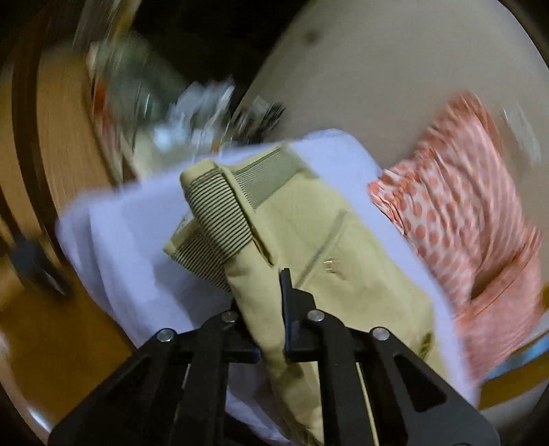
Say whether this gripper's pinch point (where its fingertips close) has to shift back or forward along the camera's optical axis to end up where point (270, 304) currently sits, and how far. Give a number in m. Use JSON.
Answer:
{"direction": "back", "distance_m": 0.051}

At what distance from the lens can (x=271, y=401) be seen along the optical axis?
109 mm

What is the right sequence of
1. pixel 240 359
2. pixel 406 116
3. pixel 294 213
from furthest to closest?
pixel 406 116 → pixel 294 213 → pixel 240 359

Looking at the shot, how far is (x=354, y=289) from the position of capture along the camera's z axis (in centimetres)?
16.6

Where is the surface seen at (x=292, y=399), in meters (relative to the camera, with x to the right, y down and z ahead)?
(0.009, 0.083, 0.074)

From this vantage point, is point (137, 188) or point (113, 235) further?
point (137, 188)

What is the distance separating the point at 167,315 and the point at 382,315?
0.180m

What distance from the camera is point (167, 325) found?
0.105 meters

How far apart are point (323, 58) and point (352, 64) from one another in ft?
0.302

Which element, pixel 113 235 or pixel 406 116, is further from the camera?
pixel 406 116

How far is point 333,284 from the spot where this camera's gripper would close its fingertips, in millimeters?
58

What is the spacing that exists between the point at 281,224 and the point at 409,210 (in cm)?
33.0

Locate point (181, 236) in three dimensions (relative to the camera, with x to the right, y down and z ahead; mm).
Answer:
(-47, 6, 101)

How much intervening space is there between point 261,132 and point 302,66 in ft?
0.878

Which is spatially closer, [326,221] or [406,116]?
[326,221]

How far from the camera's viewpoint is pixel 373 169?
0.446 meters

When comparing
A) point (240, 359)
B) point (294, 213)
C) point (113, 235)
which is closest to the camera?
point (240, 359)

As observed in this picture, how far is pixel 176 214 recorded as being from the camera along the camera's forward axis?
0.144 m

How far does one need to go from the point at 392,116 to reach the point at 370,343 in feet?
1.955

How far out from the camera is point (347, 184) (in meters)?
0.320

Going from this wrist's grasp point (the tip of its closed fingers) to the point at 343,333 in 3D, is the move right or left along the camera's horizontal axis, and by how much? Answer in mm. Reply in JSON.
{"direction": "right", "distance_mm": 25}

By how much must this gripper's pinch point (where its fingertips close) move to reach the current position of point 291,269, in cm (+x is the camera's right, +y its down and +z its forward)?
(1.3, -0.3, 1.9)

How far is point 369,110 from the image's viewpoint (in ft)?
1.601

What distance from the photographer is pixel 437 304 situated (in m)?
0.332

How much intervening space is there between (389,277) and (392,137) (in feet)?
1.473

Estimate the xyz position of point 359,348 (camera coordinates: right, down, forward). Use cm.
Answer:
(3.2, 4.6, 6.5)

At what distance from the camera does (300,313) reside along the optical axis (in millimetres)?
83
